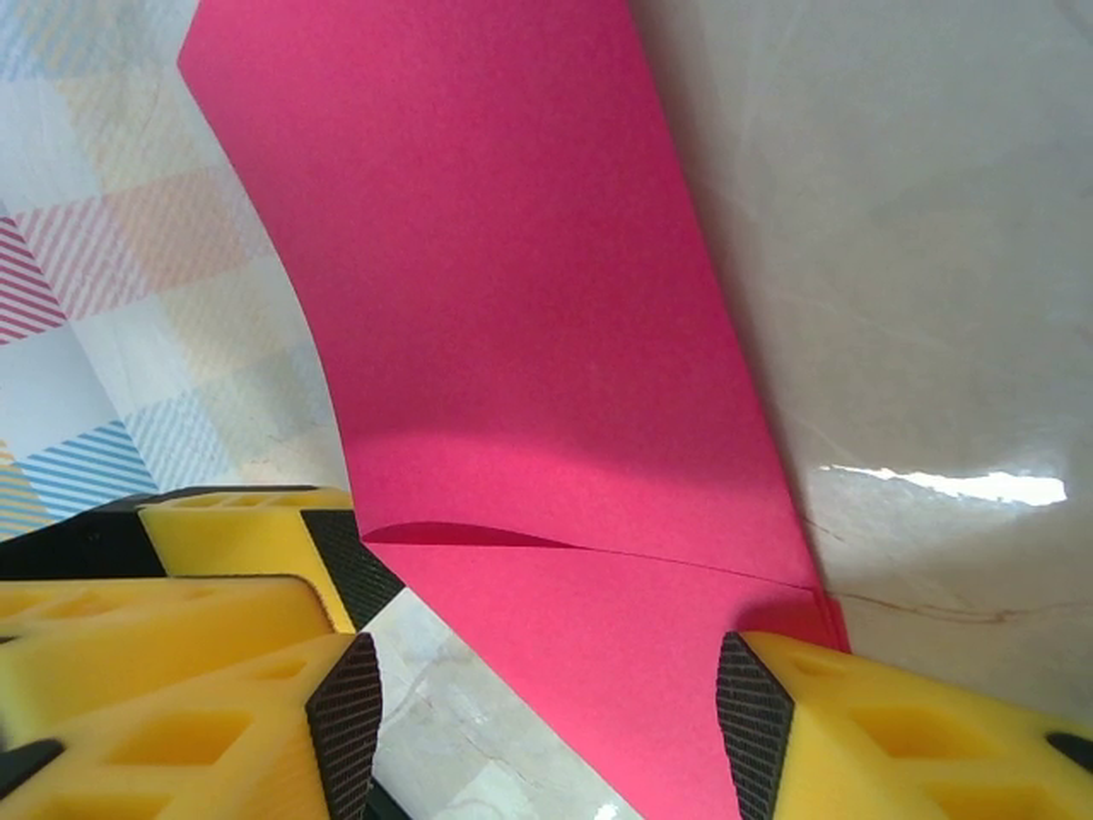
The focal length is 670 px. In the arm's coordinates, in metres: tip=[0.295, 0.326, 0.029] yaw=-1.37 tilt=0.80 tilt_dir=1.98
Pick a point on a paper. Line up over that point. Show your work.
Paper: pixel (513, 342)
Spot straight below the gripper: (627, 596)
Error right in the image ≈ -0.023 m
Error up in the image ≈ 0.035 m
Image right, in the arm's axes = (cos(yaw), sin(yaw)) = (cos(-1.37), sin(-1.37)) = (0.199, -0.980)
Image up, in the arm's axes = (-sin(yaw), cos(yaw)) = (0.980, 0.199)
Move = error right × image right + error up × image up = -0.023 × (0.199, -0.980) + 0.035 × (0.980, 0.199) = (0.030, 0.030) m
Target = tip + move = (0.295, 0.326) + (0.030, 0.030) = (0.325, 0.356) m
Length of the move = √(0.030² + 0.030²) = 0.042 m
Lined up before moving (within 0.02 m)? 0.042 ≥ 0.02, so no
